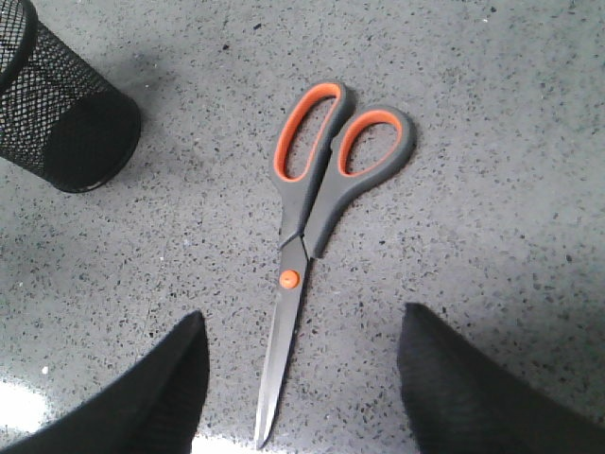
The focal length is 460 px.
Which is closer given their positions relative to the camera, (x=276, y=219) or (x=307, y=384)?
(x=307, y=384)

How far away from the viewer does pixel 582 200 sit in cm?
21.7

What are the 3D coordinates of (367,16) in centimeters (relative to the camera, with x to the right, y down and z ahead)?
(4.0, -13.0, 30.1)

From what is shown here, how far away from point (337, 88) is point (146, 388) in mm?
222

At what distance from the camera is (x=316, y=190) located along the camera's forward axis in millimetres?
256

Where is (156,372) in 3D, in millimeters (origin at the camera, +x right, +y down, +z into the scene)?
(-27, 28, 84)

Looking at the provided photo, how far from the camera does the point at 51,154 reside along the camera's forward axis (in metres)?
0.290

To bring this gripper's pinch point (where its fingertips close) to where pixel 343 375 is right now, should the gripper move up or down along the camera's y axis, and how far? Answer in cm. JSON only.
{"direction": "down", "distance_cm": 4.4}

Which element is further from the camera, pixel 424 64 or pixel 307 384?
pixel 424 64

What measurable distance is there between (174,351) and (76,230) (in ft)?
0.836

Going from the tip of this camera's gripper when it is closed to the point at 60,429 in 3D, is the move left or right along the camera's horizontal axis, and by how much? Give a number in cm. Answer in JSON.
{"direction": "left", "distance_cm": 3.7}

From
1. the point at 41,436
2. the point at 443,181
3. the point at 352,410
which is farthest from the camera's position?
the point at 443,181

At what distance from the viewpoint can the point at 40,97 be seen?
0.264 metres

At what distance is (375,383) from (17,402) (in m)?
0.213

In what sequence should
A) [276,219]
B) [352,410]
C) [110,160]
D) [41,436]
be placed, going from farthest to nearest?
[110,160] → [276,219] → [352,410] → [41,436]

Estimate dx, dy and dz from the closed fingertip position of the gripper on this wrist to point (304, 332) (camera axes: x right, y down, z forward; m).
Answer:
(-0.001, 0.027, 0.119)

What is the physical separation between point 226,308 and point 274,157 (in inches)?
3.54

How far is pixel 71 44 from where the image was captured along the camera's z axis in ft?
1.269

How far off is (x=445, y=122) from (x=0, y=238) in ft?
1.019

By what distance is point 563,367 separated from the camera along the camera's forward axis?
0.642ft

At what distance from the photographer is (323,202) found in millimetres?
248

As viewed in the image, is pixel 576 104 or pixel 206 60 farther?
pixel 206 60

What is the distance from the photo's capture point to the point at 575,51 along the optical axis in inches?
9.68

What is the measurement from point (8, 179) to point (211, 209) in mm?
182

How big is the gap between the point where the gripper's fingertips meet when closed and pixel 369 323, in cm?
11.6

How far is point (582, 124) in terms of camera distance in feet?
0.754

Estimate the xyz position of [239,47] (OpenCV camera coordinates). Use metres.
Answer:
(-0.047, -0.119, 0.328)
